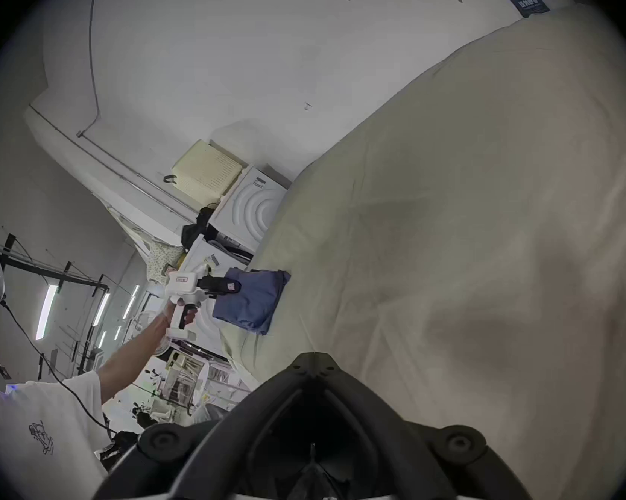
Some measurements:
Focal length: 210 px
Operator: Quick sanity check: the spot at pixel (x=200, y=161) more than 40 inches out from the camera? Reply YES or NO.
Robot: YES.
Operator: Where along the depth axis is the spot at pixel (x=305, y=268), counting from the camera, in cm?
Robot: Its depth is about 44.2 centimetres.
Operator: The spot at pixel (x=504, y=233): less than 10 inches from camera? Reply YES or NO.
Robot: YES.
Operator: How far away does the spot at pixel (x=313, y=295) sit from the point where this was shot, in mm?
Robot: About 353 millimetres from the camera.
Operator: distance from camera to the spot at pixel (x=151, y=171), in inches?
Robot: Looks like 69.9 inches.
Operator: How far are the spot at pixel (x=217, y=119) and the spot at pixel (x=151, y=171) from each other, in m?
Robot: I get 1.140 metres.
